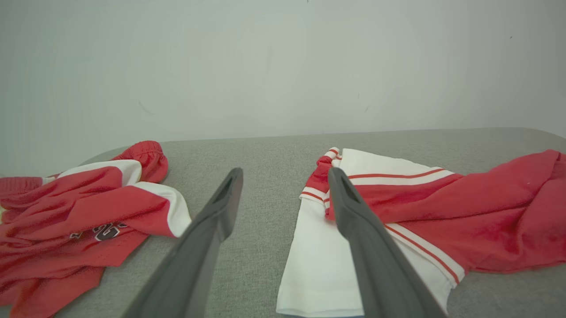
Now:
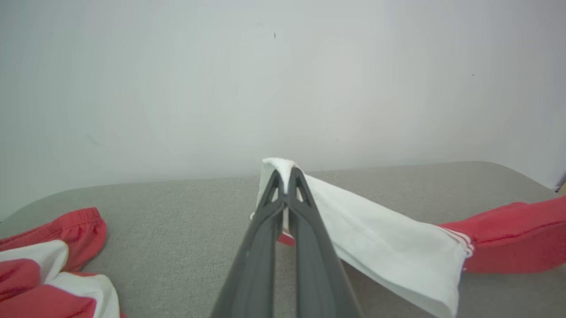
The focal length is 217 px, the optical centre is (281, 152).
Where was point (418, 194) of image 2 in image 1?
[455, 147]
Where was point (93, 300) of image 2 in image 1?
[167, 201]
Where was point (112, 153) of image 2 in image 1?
[160, 119]
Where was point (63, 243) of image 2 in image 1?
[137, 161]
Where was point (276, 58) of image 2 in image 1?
[309, 22]
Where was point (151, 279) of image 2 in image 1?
[210, 196]
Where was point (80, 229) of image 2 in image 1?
[149, 156]
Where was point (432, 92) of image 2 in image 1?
[469, 55]
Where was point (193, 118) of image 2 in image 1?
[231, 84]
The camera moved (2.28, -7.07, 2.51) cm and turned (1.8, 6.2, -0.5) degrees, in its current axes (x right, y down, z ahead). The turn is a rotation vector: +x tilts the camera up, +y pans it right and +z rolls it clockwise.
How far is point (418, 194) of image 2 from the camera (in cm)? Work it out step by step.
Match in image 1: (455, 147)
Lens distortion: too large to triangulate
Depth ≈ 38.6 cm
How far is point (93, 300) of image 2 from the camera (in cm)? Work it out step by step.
Match in image 1: (167, 201)
Lens distortion: too large to triangulate
Depth ≈ 16.9 cm
